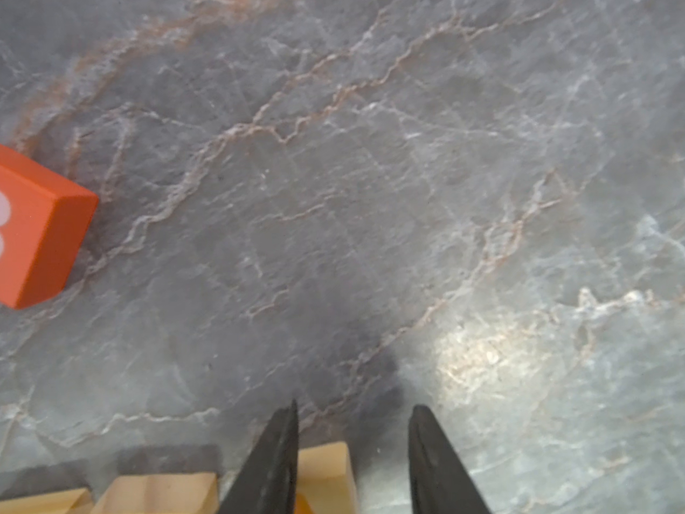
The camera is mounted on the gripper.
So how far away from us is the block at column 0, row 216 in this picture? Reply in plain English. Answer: Close to 8.5 centimetres.
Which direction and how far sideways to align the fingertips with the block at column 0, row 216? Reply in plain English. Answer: 8.0 centimetres to the left, roughly.
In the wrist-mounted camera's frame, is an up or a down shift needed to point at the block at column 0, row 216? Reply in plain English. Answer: Head up to aim at the block at column 0, row 216.
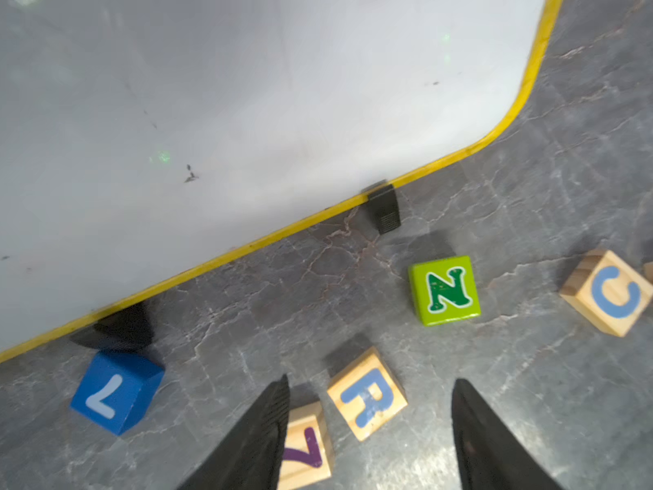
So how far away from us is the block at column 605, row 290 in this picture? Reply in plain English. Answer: Close to 13.7 centimetres.
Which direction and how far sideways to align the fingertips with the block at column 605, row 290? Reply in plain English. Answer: 12.2 centimetres to the right, roughly.
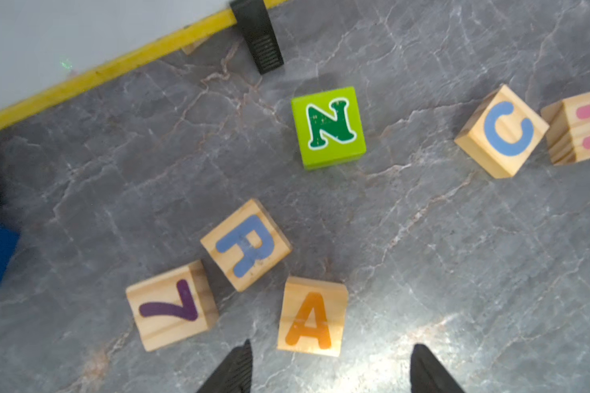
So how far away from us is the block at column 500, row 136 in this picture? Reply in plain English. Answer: Close to 12.6 centimetres.
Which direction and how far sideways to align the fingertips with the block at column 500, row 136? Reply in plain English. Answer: 8.4 centimetres to the right, roughly.
